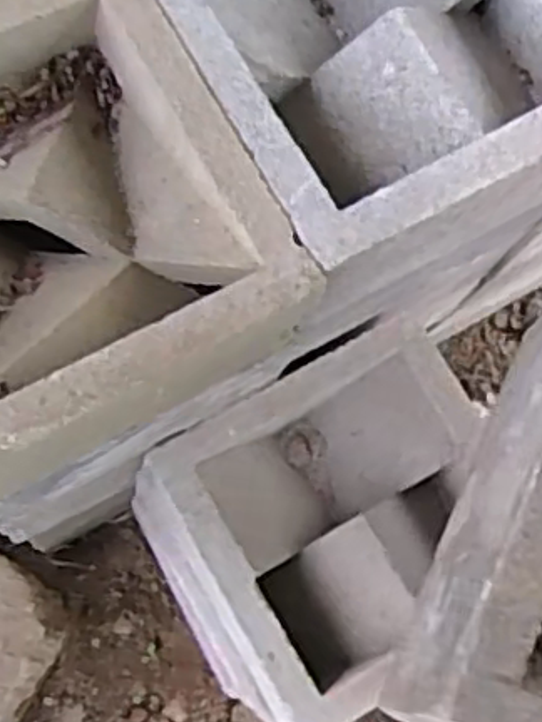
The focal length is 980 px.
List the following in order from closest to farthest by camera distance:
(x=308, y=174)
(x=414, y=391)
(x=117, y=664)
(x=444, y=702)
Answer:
(x=444, y=702)
(x=308, y=174)
(x=414, y=391)
(x=117, y=664)

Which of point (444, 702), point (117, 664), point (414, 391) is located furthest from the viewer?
point (117, 664)

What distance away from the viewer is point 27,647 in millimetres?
849

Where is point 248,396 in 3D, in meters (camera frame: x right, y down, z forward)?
(-0.015, 0.022, 0.610)

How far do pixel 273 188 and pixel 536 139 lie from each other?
0.125 metres

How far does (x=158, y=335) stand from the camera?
0.416 metres

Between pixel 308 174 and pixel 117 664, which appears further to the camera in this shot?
pixel 117 664

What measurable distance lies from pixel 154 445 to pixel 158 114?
0.716 feet

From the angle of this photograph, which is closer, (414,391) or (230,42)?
(230,42)

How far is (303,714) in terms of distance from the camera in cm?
57.6

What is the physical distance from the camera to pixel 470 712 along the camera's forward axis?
362 mm

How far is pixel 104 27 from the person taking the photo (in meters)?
0.463

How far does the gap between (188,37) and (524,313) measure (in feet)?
2.300

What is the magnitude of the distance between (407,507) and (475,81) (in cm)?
28.1

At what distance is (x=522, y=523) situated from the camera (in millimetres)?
383

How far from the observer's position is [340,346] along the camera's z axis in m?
0.630

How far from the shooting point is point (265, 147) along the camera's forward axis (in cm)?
44.8

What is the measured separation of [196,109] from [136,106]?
0.043 meters

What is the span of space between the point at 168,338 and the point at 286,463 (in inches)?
10.49

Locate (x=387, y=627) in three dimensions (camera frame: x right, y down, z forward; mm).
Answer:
(69, 161, 606)

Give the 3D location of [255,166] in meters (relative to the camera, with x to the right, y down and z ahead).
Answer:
(-0.008, -0.089, 0.445)

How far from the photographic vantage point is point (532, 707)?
0.363 metres
